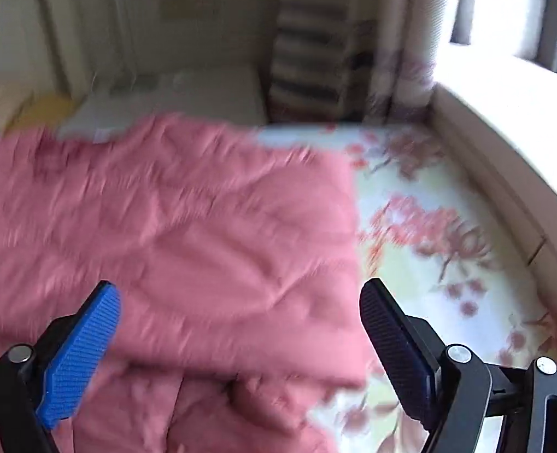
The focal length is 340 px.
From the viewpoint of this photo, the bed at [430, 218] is 29.9 centimeters away.
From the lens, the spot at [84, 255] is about 21.0 centimeters away.
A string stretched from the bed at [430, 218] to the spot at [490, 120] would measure 13.9 centimeters.
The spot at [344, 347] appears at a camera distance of 18.5 centimeters.
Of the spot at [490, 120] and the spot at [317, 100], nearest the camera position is the spot at [490, 120].
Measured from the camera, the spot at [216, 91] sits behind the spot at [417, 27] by 52.3 centimeters.
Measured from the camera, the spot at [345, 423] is 17.7 centimeters away.
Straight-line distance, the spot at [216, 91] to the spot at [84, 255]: 74.0 centimeters.
